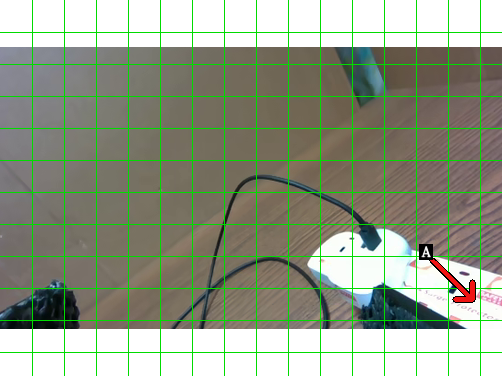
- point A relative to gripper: Right by 177 millimetres, down by 90 millimetres, forward by 90 millimetres
